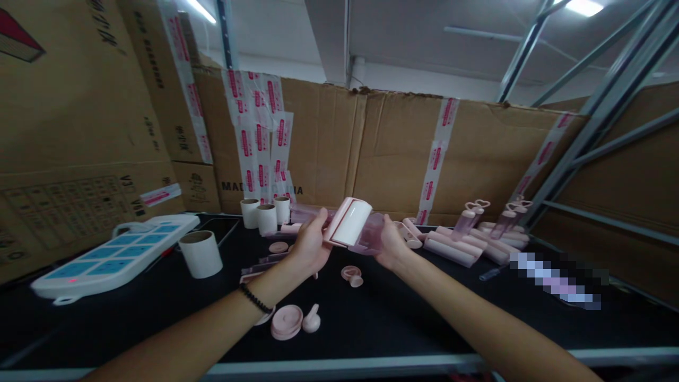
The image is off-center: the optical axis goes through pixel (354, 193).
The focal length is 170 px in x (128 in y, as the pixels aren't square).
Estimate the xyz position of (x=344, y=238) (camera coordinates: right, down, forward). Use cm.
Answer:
(-1.7, 10.4, 29.9)

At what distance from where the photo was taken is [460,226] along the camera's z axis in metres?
0.410

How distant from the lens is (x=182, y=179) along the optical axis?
0.487m

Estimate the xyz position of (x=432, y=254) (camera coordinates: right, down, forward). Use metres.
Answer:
(0.208, 0.215, 0.457)

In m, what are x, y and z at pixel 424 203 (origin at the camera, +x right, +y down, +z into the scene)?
(0.239, 0.044, 0.584)

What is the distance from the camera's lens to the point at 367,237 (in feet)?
1.221

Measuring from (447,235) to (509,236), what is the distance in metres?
0.219

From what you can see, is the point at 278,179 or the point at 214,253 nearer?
the point at 214,253

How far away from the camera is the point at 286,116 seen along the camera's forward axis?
429 mm

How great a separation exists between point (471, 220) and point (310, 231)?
356 mm

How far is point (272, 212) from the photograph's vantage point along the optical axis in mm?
438

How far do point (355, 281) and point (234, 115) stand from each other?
21.88 inches

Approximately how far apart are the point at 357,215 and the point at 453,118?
0.436 meters

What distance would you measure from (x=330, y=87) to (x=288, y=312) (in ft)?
1.893

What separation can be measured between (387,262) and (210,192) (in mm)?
550

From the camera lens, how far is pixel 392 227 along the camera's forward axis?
317 mm

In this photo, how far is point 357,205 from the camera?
0.330m

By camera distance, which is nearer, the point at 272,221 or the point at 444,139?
the point at 272,221

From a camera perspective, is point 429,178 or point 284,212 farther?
point 429,178

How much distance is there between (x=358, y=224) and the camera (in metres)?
0.316

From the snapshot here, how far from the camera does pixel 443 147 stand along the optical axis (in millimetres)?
508
